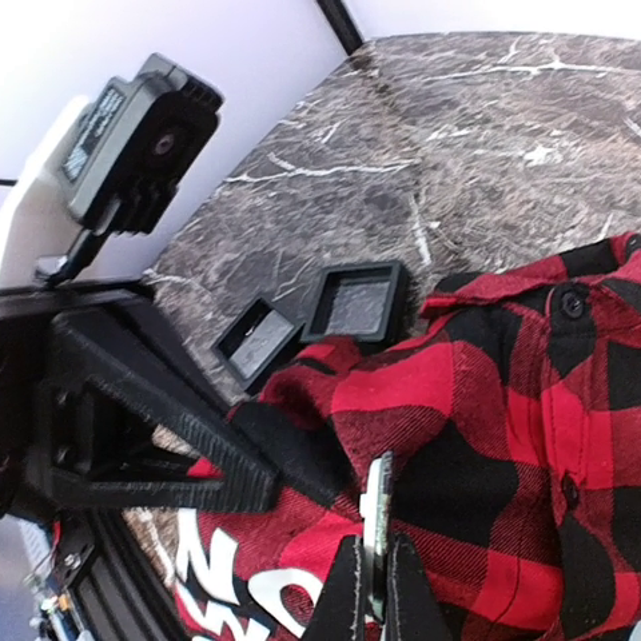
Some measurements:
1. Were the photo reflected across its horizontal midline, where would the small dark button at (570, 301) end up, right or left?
right
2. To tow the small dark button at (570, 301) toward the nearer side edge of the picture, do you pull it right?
yes
